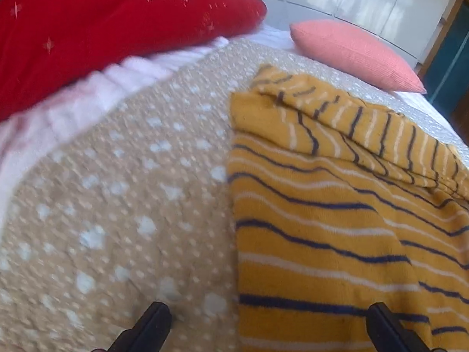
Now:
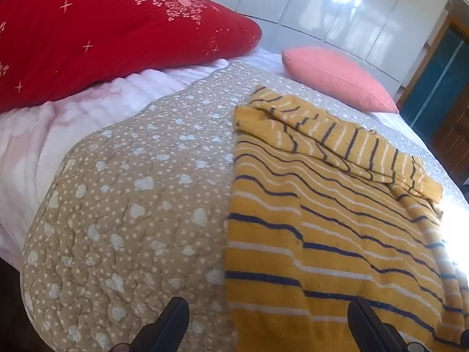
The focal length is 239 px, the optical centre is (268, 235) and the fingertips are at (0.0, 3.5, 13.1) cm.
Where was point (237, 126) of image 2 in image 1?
[234, 123]
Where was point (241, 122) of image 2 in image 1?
[239, 117]
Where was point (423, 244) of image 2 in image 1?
[463, 264]
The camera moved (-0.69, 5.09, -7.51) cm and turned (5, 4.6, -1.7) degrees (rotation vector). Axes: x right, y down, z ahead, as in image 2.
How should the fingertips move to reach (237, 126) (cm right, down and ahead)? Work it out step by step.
In image 1: (234, 123)
Lens distortion: large, but it has little effect on this depth
Without the rotation = (234, 123) rotated by (-5, -4.6, 1.7) degrees = (219, 145)
Parallax in y = 145 - 126 = 19 px
Pixels from centre = 145 - 235 = -90 px
Depth = (focal length × move down - pixels from centre × move ahead) / parallax = (239 × 5.09 - (-90) × (-7.51)) / 19 = (1216.51 - 675.9) / 19 = 540.61 / 19 = 28.5 cm
Right of the camera ≈ -3.9 cm
Down from the camera ≈ -14.1 cm
Offset = (right, down, depth) - fingertips = (-3.9, -14.1, 28.5) - (0.0, 3.5, 13.1) = (-3.9, -17.6, 15.4) cm
Between the fingers? no
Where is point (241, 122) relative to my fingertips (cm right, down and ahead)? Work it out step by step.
In image 1: (239, 117)
Lens distortion: large, but it has little effect on this depth
Without the rotation = (239, 117) rotated by (-5, -4.6, 1.7) degrees = (224, 140)
Parallax in y = 140 - 122 = 18 px
Pixels from centre = 140 - 235 = -95 px
Depth = (focal length × move down - pixels from centre × move ahead) / parallax = (239 × 5.09 - (-95) × (-7.51)) / 18 = (1216.51 - 713.45) / 18 = 503.06 / 18 = 27.9 cm
Right of the camera ≈ -3.4 cm
Down from the camera ≈ -14.3 cm
Offset = (right, down, depth) - fingertips = (-3.4, -14.3, 27.9) - (0.0, 3.5, 13.1) = (-3.4, -17.8, 14.8) cm
Between the fingers? no
